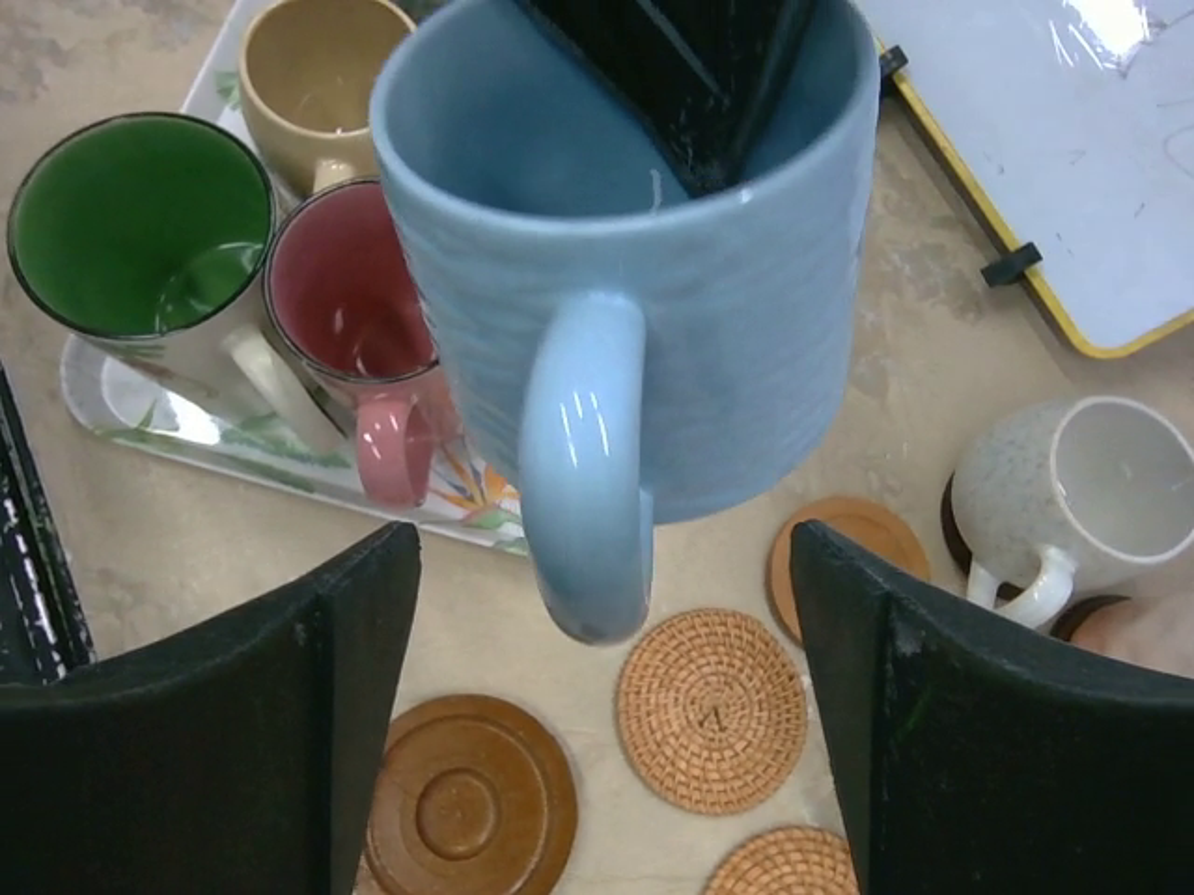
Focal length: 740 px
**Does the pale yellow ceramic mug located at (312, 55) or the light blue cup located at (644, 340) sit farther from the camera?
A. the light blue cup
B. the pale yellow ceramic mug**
B

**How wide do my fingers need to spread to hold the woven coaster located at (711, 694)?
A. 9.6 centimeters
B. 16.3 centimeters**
A

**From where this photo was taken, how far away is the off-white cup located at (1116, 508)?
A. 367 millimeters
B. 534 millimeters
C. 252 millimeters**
A

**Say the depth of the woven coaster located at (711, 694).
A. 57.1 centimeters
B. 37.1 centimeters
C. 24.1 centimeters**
B

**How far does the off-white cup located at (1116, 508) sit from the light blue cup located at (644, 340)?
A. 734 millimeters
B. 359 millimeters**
B

